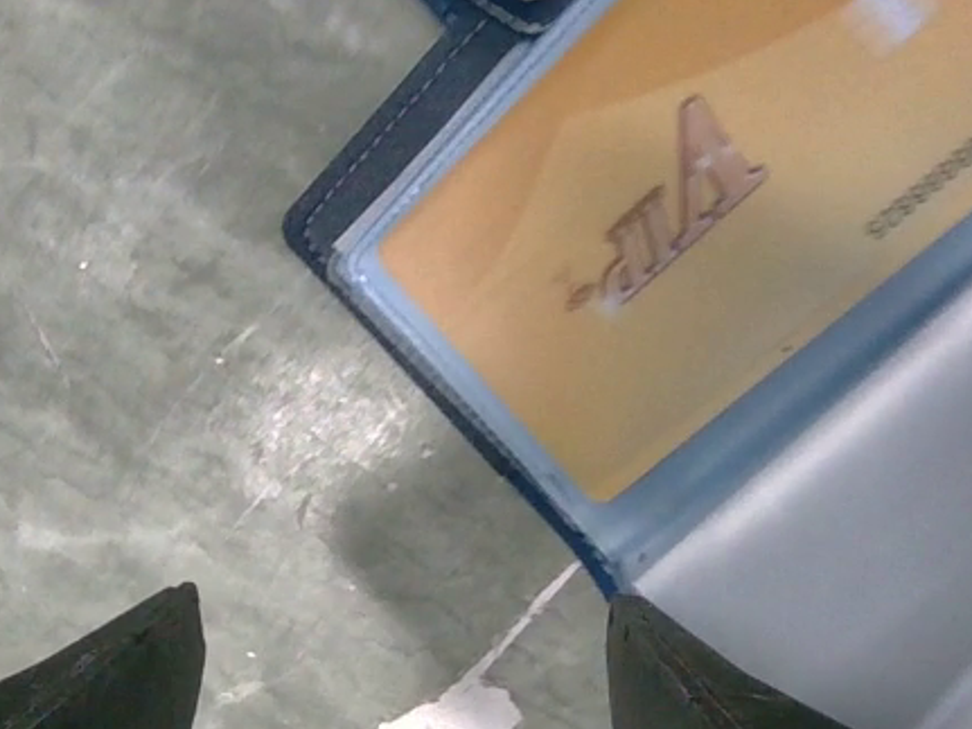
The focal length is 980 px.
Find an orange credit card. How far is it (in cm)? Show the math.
Pixel: (794, 109)
Endpoints: (606, 12), (845, 311)
Span in the image = sqrt((845 - 606)^2 + (311 - 12)^2) = 383 px
Physical span ≈ 5.7 cm
Distance from the camera = focal length * physical span / span in the image = 980 * 5.7 / 383 = 14.6 cm
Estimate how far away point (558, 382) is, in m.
0.16
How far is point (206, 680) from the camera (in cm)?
19.4
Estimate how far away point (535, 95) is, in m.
0.15
